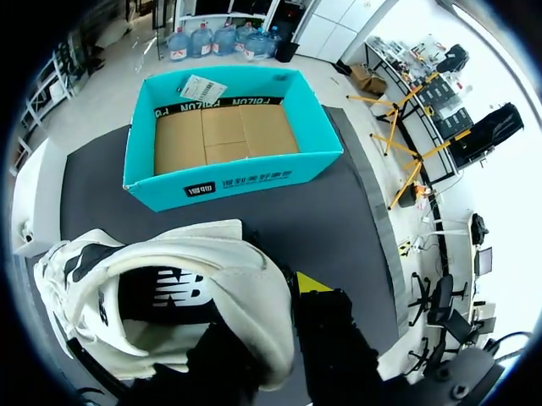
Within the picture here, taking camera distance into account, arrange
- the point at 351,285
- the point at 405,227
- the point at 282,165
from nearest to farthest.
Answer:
the point at 282,165 < the point at 351,285 < the point at 405,227

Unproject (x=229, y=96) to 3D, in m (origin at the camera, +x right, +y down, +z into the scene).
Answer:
(-0.150, -0.312, 0.411)

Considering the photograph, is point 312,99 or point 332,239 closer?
point 312,99

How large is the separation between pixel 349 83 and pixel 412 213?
216.9 centimetres

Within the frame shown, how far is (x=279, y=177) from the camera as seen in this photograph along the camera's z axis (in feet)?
1.212

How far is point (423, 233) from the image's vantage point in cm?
181.6

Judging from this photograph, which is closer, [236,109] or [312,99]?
[312,99]

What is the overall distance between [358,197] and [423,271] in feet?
6.990

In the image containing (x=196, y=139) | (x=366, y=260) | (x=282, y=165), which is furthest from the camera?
(x=366, y=260)

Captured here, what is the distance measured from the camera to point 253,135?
1.473 feet

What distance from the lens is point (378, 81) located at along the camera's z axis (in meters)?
2.023

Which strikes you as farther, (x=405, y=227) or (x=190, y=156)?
(x=405, y=227)

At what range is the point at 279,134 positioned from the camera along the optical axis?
0.475 meters

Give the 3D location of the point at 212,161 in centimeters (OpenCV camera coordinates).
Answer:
(-17.3, -11.2, 39.5)

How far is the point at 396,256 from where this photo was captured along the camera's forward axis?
1.724ft

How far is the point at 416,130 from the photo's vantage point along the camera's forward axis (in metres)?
2.025

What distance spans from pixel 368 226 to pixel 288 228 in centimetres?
26.9

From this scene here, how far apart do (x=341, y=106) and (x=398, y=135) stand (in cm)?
113.1

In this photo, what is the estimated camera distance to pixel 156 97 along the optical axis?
29.7 centimetres

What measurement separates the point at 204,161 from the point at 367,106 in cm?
261.8

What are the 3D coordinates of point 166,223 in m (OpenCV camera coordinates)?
(-0.259, 0.034, 0.331)

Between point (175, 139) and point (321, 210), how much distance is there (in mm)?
431

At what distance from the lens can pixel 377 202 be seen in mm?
548
